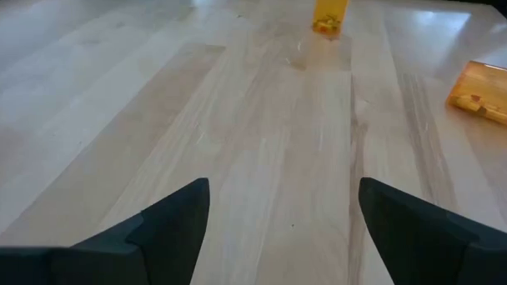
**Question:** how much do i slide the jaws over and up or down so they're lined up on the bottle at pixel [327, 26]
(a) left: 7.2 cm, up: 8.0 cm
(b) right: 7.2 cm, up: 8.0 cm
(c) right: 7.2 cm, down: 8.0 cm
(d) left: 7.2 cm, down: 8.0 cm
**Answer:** b

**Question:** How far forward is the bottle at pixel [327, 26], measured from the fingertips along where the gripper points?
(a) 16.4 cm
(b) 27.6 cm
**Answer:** b

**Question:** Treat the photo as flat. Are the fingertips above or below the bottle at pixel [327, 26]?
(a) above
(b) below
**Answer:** b

